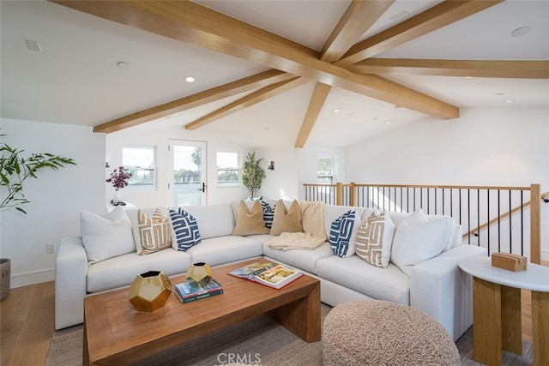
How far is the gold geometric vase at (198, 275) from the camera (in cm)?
193.4
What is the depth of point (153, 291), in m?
1.655
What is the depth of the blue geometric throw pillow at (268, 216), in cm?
373.4
